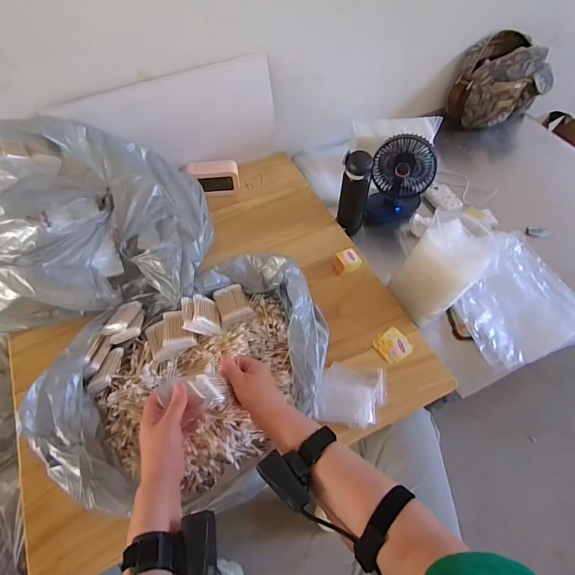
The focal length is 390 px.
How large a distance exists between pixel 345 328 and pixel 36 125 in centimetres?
70.8

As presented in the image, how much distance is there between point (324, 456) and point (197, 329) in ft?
1.05

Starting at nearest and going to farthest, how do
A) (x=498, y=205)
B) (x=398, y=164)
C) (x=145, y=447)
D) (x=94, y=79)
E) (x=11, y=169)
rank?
(x=145, y=447) < (x=11, y=169) < (x=94, y=79) < (x=398, y=164) < (x=498, y=205)

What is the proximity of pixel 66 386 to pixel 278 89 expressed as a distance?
2.808 ft

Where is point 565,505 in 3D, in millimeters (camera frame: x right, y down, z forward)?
(785, 618, 1109)

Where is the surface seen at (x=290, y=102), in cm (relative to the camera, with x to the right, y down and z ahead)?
(0.8, -49.8, 104.9)

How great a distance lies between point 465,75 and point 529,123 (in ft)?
0.96

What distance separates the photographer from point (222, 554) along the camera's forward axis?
3.264ft

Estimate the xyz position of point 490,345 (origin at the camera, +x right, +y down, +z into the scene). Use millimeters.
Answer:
(428, 123, 827)

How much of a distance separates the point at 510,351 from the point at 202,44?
36.87 inches

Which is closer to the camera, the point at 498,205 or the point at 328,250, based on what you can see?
the point at 328,250

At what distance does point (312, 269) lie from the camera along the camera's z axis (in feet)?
2.91

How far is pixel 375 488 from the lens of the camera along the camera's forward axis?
42.1 cm

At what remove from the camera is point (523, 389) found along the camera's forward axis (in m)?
1.26

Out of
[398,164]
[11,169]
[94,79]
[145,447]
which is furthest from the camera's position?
[398,164]

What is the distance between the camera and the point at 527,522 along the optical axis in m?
1.05

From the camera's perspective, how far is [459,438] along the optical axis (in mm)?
1143

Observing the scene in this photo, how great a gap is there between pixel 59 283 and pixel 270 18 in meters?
0.74

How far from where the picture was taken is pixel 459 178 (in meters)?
1.14

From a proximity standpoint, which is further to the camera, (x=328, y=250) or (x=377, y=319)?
(x=328, y=250)

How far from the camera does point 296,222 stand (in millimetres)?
997

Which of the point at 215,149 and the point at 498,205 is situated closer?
the point at 215,149

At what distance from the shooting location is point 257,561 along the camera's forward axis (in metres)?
1.00
